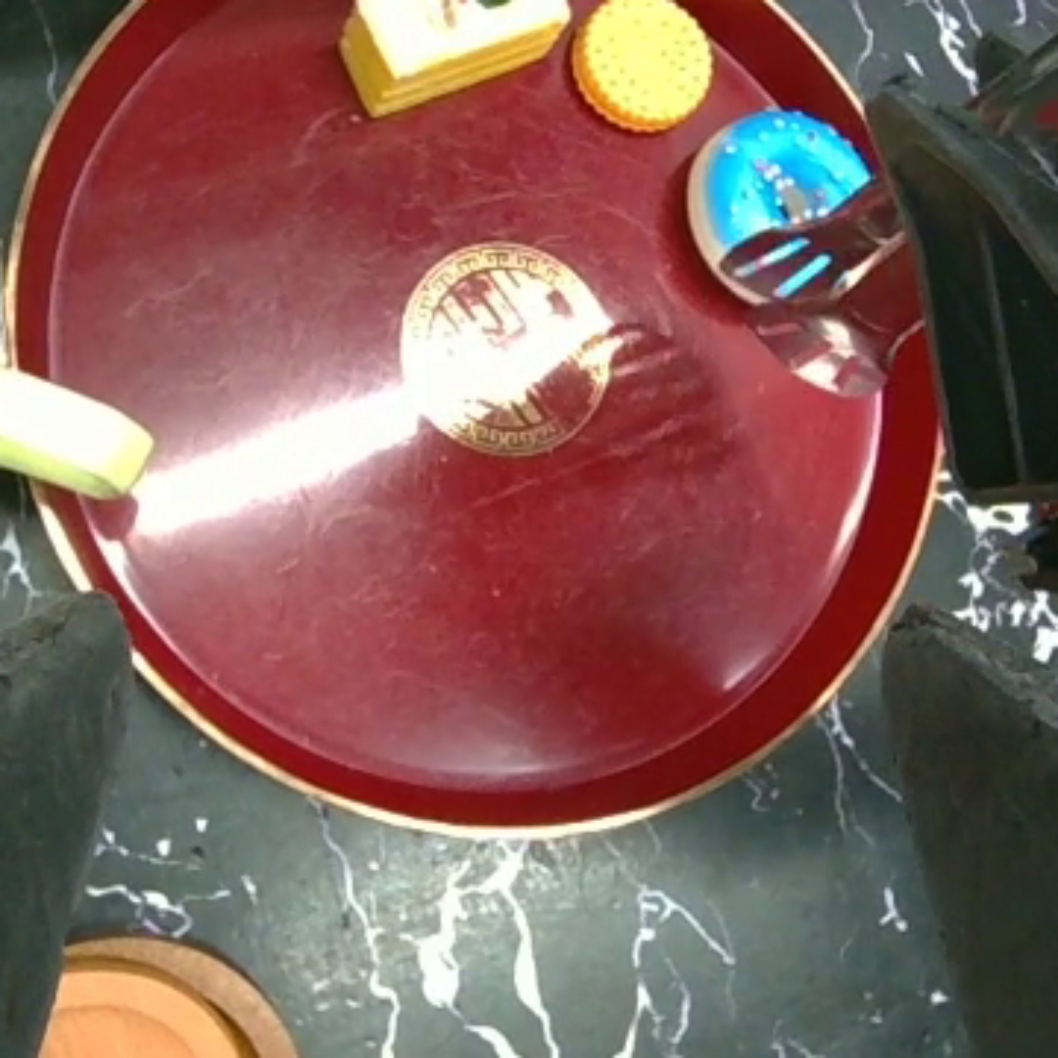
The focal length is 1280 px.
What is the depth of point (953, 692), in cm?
12.6
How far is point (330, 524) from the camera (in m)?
0.389
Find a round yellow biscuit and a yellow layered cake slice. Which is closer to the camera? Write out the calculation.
Round yellow biscuit: at (642, 63), depth ≈ 42.9 cm
Yellow layered cake slice: at (468, 19), depth ≈ 38.5 cm
Depths: 38.5 < 42.9
Answer: yellow layered cake slice
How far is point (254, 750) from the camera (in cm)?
35.6
